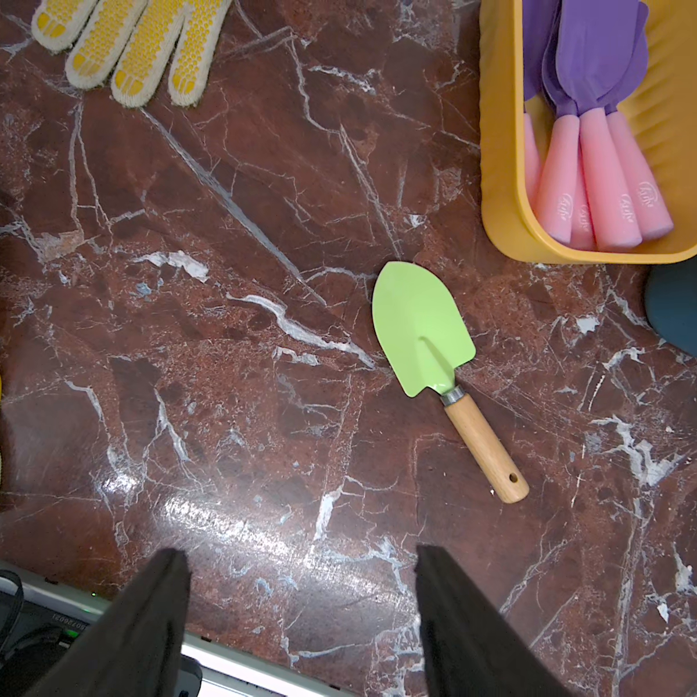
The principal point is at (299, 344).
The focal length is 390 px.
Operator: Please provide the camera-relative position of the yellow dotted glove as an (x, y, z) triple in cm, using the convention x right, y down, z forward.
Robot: (-10.2, -22.3, 28.7)
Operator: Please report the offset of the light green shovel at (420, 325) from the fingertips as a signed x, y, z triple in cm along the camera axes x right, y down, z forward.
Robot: (9.7, -6.6, 21.9)
